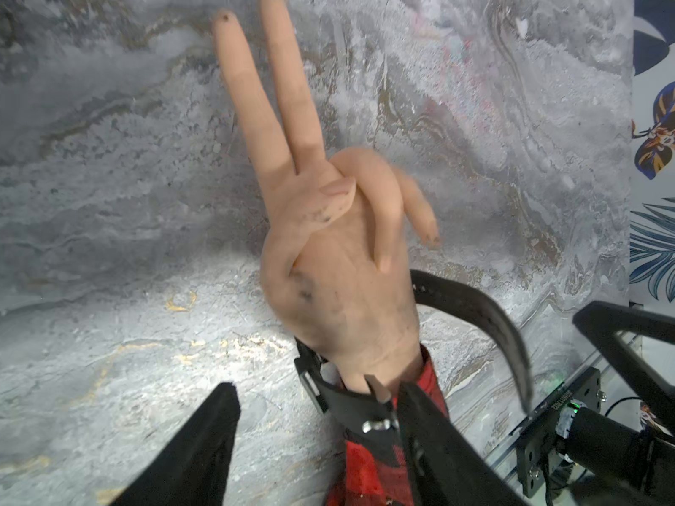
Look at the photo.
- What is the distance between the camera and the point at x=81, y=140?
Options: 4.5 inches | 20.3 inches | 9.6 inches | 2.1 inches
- 4.5 inches
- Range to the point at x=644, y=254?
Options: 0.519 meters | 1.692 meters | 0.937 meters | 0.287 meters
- 0.519 meters
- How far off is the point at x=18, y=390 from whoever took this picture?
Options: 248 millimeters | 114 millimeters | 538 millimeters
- 114 millimeters
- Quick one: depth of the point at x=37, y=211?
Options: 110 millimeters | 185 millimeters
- 110 millimeters
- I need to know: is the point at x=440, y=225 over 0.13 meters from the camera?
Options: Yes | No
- Yes
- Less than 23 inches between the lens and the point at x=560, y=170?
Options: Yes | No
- Yes
